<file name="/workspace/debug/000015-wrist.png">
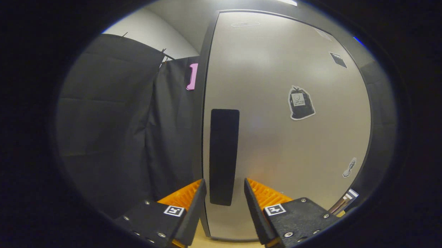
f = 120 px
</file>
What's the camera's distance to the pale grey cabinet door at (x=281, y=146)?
12.9 cm
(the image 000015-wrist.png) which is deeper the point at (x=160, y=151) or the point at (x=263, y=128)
The point at (x=160, y=151)
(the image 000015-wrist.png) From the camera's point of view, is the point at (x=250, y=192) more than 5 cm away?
Yep
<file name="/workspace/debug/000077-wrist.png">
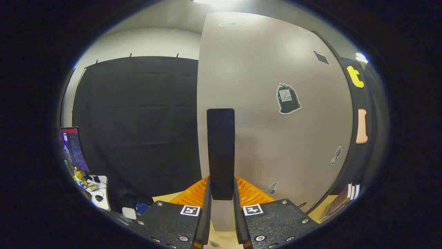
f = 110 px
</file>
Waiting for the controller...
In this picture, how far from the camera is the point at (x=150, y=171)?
80.9 cm
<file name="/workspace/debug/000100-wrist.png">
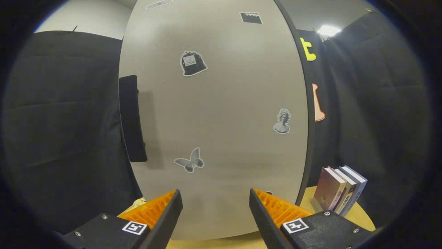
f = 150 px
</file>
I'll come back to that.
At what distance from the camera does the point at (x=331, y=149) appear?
85.8 cm
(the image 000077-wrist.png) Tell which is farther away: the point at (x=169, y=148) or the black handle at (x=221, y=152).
The point at (x=169, y=148)
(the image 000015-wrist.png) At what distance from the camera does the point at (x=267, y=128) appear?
13.3 cm
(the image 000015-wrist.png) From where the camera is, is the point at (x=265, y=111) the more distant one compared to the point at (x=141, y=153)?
Nope
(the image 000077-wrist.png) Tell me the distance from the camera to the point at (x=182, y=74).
100.7 cm
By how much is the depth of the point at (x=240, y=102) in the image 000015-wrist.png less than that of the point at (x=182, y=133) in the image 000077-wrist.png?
89.3 cm
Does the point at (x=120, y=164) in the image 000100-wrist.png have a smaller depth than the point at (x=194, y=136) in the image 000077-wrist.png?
Yep
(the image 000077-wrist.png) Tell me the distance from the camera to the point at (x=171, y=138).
96.1 cm
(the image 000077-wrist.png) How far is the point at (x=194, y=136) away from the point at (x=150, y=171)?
60.1 cm
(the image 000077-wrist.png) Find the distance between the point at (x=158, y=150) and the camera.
87.8 cm
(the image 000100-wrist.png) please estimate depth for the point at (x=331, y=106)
86.3 cm
